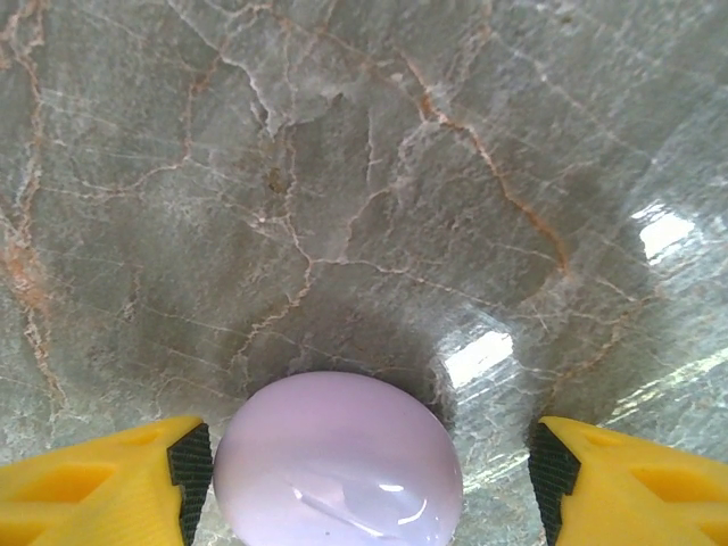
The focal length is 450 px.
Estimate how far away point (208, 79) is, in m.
0.066
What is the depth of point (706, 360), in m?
0.080
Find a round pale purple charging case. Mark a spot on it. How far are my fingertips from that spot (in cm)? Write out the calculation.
Where the fingertips would meet: pixel (370, 436), depth ≈ 9.3 cm
Round pale purple charging case: pixel (332, 460), depth ≈ 8.0 cm
Ahead = object depth - fingertip depth = 8.0 - 9.3 = -1.3 cm
Right of the fingertips ≈ -0.7 cm
Down from the fingertips ≈ -0.1 cm
Distance = sqrt(ahead^2 + right^2 + down^2) = sqrt((-1.3)^2 + (-0.7)^2 + (-0.1)^2) = 1.5 cm
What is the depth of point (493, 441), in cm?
9.5
